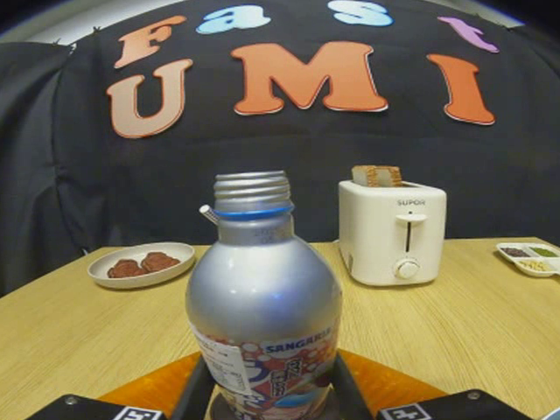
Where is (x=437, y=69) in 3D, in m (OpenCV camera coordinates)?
(0.439, -0.477, 0.622)

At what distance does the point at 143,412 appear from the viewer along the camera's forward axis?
0.060m

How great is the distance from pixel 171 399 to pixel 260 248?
76 millimetres

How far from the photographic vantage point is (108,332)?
0.301 meters

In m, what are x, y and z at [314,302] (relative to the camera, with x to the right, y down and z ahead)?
(0.013, 0.037, 0.096)

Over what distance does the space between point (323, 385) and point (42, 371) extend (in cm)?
33.2

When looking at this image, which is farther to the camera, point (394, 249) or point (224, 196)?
point (394, 249)

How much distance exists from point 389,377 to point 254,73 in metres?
0.884

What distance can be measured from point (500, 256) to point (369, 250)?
307mm

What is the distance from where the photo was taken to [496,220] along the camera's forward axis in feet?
2.102

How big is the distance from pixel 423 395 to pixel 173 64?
110.7 centimetres

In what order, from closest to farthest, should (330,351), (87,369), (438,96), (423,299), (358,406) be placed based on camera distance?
1. (358,406)
2. (330,351)
3. (87,369)
4. (423,299)
5. (438,96)

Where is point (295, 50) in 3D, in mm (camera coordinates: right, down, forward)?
(52, -547, 721)

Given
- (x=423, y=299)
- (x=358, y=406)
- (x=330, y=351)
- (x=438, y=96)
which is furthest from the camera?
(x=438, y=96)

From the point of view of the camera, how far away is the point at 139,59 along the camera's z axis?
0.872 metres

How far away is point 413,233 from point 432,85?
0.569 meters

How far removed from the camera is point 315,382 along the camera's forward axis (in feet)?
0.347

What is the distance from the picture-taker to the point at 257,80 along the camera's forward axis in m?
0.773

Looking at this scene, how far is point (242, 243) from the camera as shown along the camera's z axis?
0.102m

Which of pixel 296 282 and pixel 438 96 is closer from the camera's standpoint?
pixel 296 282

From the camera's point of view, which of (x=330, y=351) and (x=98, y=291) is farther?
(x=98, y=291)

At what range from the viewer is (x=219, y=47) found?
78.7 centimetres

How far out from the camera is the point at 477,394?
6.2 cm
